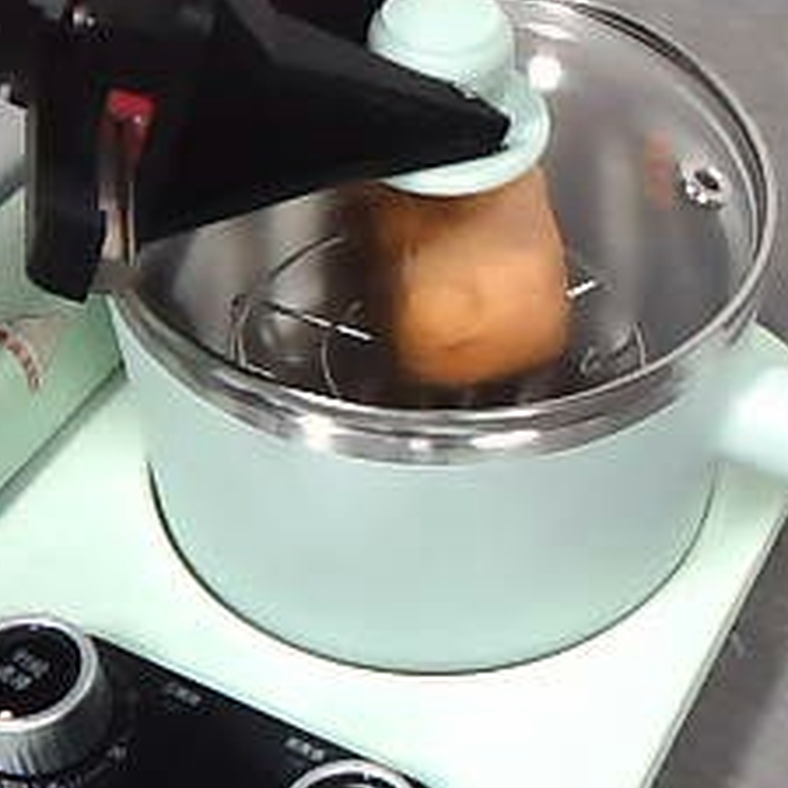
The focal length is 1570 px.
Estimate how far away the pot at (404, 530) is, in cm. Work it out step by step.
True span ~ 14.4 cm
Opposite edges: (327, 654), (773, 244)
Span in pixels = sqrt((773 - 327)**2 + (654 - 244)**2) = 606 px
Depth = focal length * true span / span in pixels = 1570 * 14.4 / 606 = 37.3 cm
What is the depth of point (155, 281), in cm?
36.4
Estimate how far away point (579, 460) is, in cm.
34.0
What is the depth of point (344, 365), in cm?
41.4
